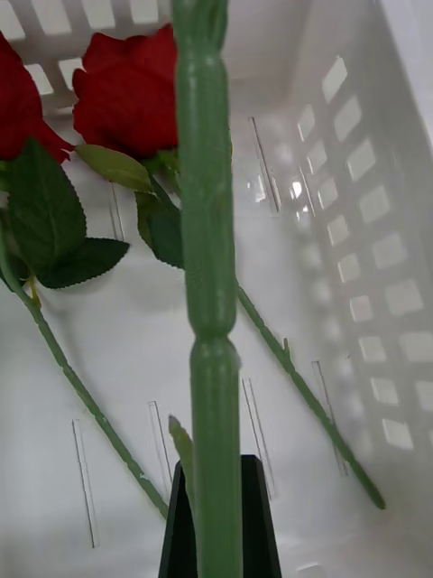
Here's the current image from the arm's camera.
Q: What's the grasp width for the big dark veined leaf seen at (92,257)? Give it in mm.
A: 19 millimeters
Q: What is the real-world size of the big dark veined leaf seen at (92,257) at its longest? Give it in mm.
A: 48 millimeters
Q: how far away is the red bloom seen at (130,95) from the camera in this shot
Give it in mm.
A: 184 millimeters
